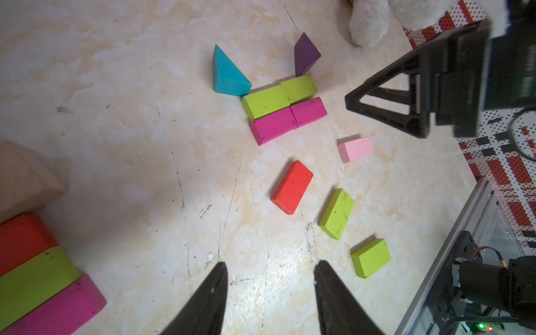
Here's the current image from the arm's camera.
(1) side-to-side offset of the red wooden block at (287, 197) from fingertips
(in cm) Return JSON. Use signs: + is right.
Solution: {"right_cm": 2.0}
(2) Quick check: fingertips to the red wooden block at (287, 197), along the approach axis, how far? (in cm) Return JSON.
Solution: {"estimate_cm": 12.7}
